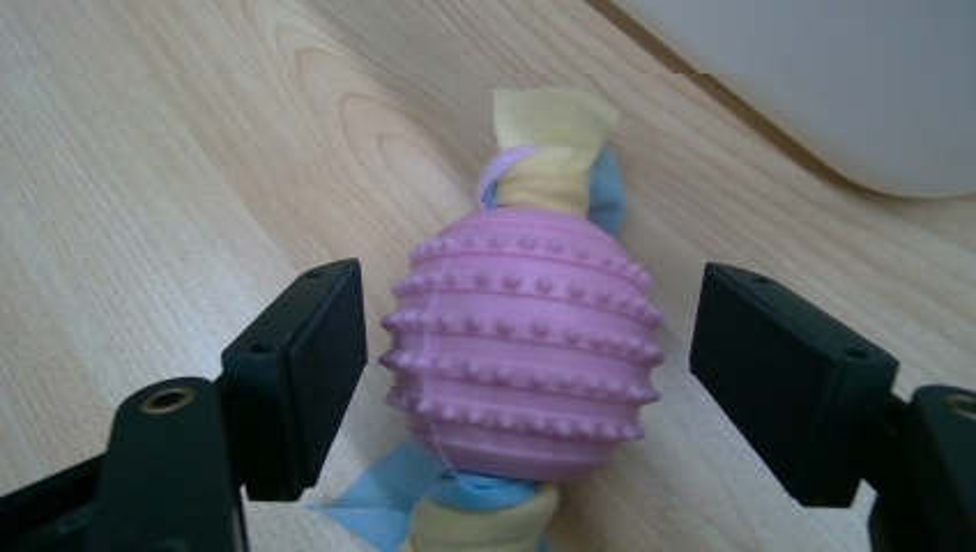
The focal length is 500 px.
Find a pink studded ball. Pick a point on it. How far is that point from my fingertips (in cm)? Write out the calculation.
Where the fingertips would meet: pixel (526, 305), depth ~ 11.2 cm
Pink studded ball: pixel (523, 355), depth ~ 7.2 cm
Forward = object depth - fingertip depth = 7.2 - 11.2 = -4.0 cm
Right of the fingertips ~ -0.4 cm
Down from the fingertips ~ 0.5 cm
Straight-line distance = sqrt(forward**2 + right**2 + down**2) = sqrt((-4.0)**2 + (-0.4)**2 + 0.5**2) = 4.1 cm
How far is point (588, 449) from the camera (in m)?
0.074
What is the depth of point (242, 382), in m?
0.066
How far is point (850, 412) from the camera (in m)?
0.066
